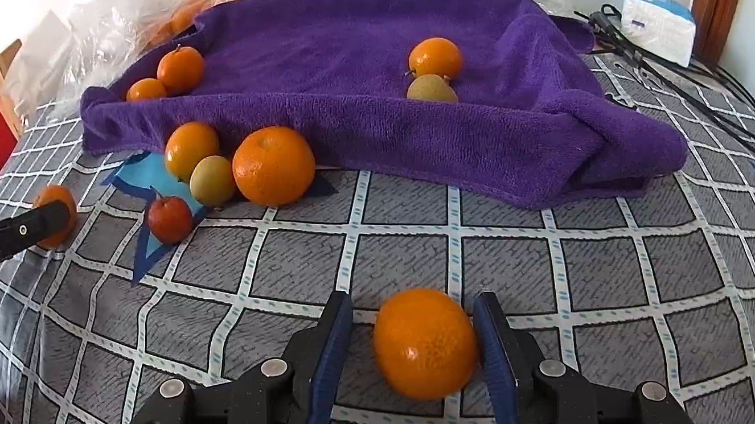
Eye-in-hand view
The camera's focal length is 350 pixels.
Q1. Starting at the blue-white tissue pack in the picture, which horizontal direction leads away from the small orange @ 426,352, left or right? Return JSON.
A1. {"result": "right"}

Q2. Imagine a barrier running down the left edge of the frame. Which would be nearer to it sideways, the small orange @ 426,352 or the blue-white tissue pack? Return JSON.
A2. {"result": "the small orange"}

